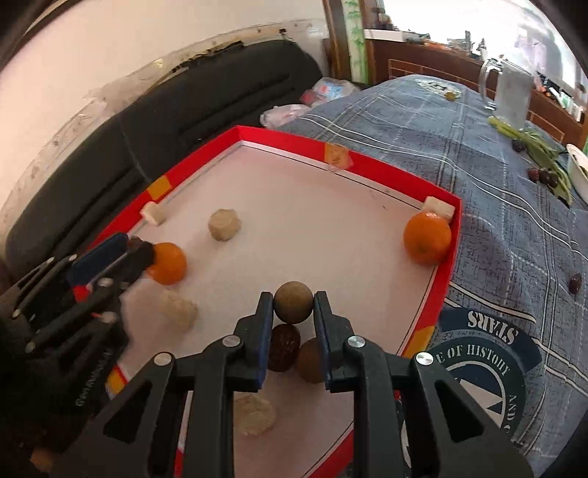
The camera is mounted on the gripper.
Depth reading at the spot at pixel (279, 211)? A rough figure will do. Approximately 18 cm
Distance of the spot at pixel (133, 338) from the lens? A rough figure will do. Approximately 13 cm
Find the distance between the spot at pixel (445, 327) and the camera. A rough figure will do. Approximately 11 cm
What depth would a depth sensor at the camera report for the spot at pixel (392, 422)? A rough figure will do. Approximately 4 cm
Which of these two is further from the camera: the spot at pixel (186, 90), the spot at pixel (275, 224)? The spot at pixel (186, 90)
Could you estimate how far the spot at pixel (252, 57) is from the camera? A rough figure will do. Approximately 73 cm
